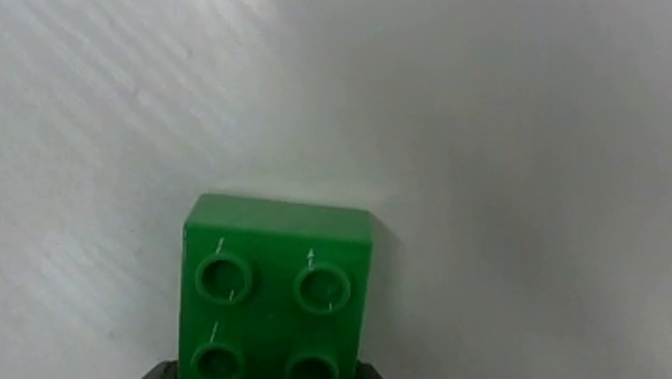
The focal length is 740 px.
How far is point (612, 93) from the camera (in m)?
0.127
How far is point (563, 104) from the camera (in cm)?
12.8
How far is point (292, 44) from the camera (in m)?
0.128
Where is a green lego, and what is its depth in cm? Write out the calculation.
Position in the image: (273, 272)
Opposite edges: (182, 306), (360, 325)
Size in pixels = sqrt((360 - 182)^2 + (325 - 306)^2) = 179 px
True size: about 3.0 cm
Distance = focal length * true size / size in pixels = 740 * 3.0 / 179 = 12.4 cm
